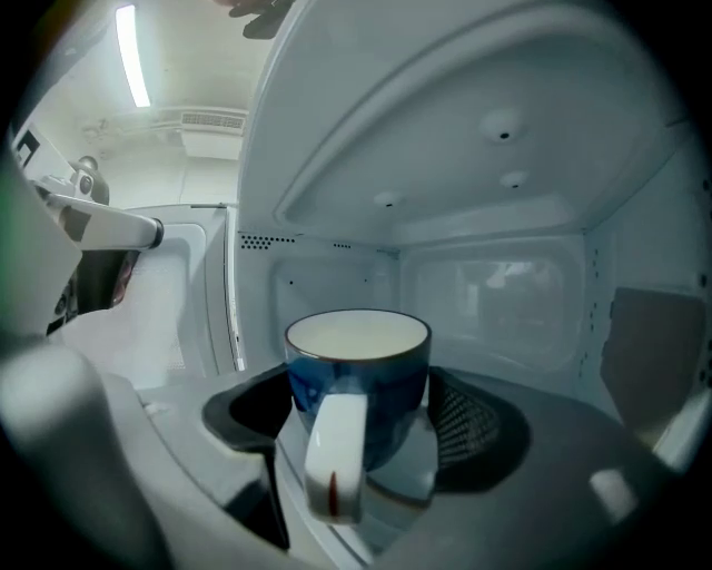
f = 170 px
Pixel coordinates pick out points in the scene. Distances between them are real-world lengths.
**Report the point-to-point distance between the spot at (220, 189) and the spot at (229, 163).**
0.54 metres

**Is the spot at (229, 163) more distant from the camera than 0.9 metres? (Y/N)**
Y

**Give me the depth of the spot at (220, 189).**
2.14 metres

